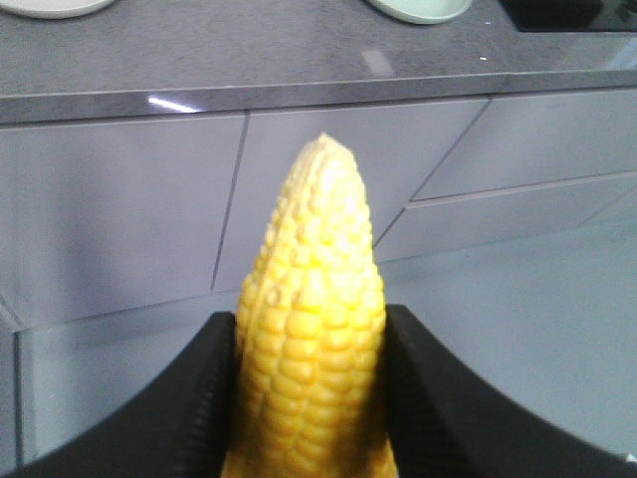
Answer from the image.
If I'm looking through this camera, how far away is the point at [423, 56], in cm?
68.7
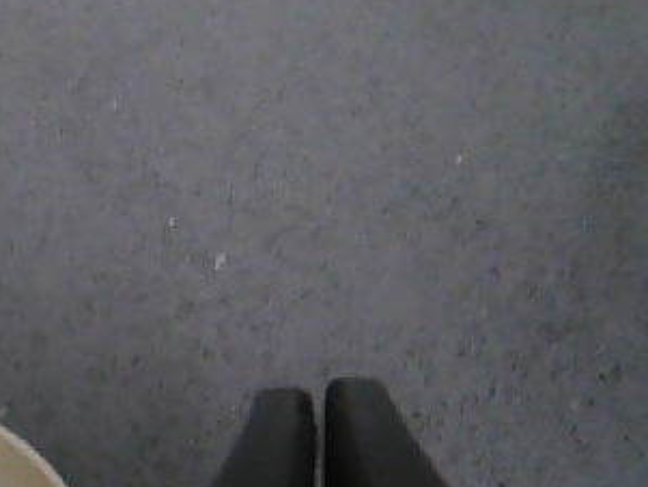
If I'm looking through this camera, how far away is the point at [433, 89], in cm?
50.1
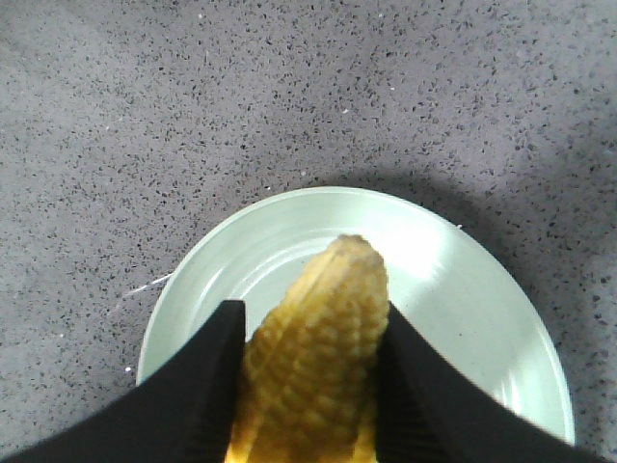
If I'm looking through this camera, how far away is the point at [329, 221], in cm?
22.0
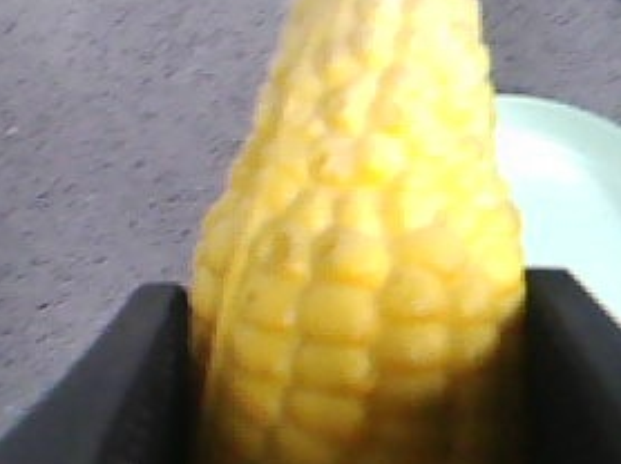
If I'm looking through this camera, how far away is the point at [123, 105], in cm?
46.5
